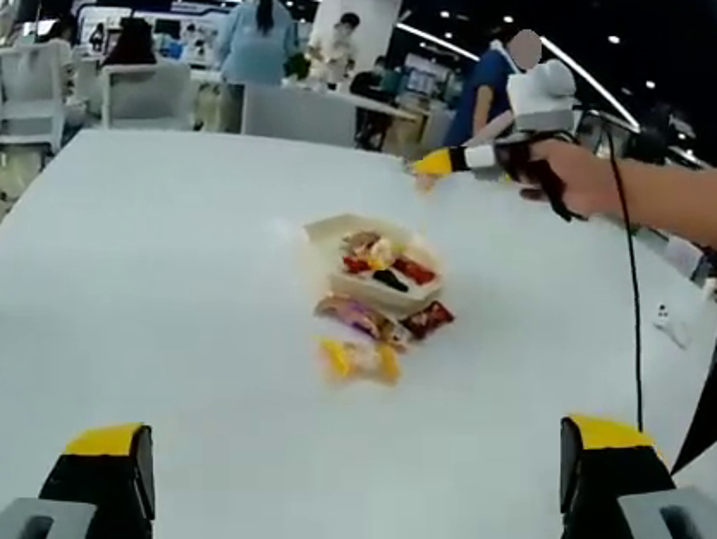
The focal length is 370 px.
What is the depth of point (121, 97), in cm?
138.8
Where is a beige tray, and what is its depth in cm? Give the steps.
Location: (327, 235)
Endpoints: (310, 244), (441, 280)
Apparent size = √((441 − 310)² + (280 − 244)²) = 136 px
True size ≈ 19.4 cm
Distance from the camera = focal length × true size ÷ apparent size = 370 × 19.4 ÷ 136 = 52.8 cm
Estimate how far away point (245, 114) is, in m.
1.042
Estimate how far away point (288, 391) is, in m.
0.296
